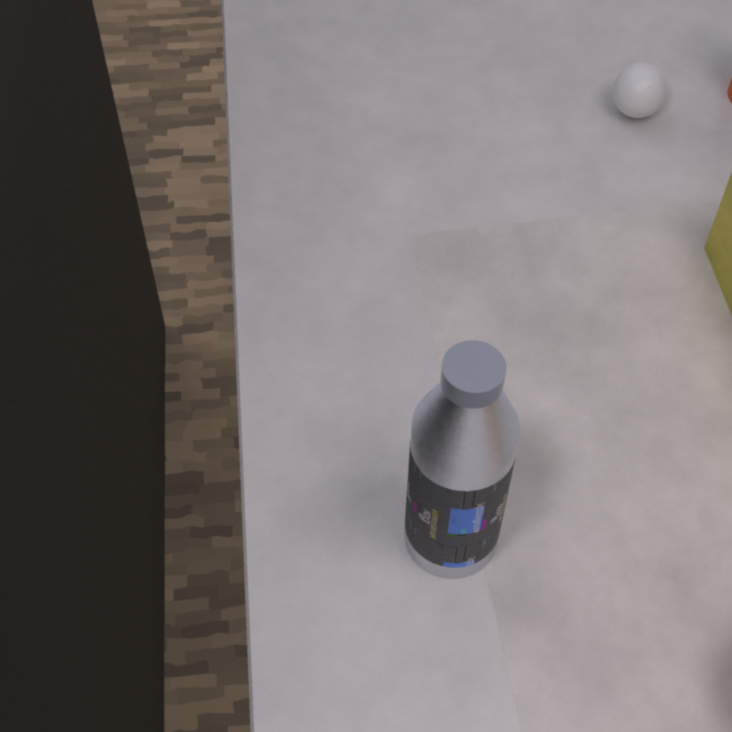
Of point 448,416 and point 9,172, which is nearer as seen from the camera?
point 448,416

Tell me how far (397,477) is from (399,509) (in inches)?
0.84

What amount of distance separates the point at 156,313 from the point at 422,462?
0.99 metres

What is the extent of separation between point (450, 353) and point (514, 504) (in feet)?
0.59

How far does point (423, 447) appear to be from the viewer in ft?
1.88

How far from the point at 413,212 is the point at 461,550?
0.28 meters

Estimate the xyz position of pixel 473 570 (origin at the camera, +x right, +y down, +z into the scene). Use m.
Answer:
(0.061, 0.116, 0.663)

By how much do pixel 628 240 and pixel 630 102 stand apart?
11.7cm

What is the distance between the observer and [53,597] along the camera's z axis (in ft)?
2.60

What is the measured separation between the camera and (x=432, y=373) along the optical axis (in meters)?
0.75

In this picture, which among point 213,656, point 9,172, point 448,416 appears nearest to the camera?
point 448,416

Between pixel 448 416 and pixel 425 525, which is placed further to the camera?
pixel 425 525

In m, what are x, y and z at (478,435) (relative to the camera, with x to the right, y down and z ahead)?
(0.053, 0.033, 0.557)

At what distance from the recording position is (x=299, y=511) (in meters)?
0.69

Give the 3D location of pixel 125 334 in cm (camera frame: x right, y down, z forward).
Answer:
(-25.2, -3.3, 122.5)

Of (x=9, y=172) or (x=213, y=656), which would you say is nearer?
(x=9, y=172)

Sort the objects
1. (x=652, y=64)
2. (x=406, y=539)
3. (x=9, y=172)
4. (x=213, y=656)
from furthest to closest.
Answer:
(x=213, y=656) > (x=652, y=64) > (x=9, y=172) > (x=406, y=539)

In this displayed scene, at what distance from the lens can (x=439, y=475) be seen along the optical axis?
1.893ft

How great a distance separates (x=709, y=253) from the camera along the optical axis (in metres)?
0.80

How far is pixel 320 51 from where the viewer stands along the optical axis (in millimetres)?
928

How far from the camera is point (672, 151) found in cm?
86.5

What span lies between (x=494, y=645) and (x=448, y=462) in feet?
0.44

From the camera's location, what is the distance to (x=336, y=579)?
66.6 cm
